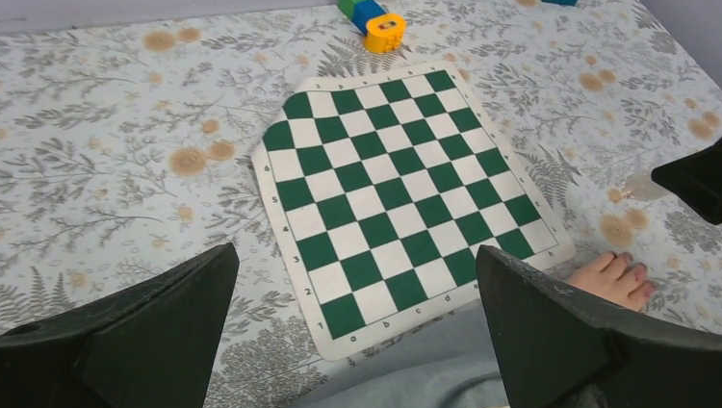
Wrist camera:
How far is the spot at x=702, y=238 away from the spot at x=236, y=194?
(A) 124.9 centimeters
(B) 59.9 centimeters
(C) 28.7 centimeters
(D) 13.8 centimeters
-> (B)
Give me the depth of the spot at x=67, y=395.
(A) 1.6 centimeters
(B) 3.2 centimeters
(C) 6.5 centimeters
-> (C)
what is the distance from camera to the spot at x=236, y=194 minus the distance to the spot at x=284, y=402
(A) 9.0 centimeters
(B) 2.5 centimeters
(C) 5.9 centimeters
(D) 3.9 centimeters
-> (A)
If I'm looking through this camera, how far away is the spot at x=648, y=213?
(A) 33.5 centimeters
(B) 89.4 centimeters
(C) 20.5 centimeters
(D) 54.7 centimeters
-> (D)
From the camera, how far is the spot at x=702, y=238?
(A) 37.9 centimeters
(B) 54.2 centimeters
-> (B)
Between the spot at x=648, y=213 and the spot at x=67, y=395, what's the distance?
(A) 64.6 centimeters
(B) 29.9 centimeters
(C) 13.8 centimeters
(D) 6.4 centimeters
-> (A)
